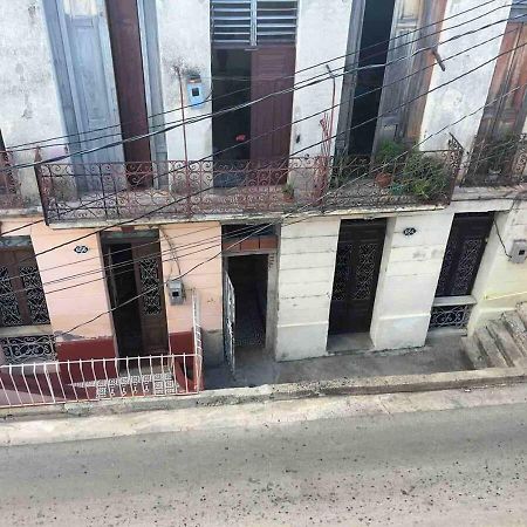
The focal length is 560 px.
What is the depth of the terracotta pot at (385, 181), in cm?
972.7
